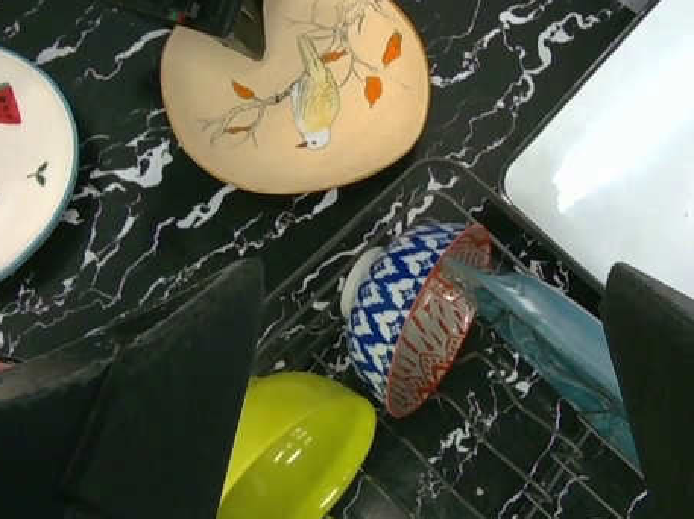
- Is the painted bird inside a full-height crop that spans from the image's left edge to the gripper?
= yes
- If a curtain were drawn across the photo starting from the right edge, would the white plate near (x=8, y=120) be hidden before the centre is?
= no
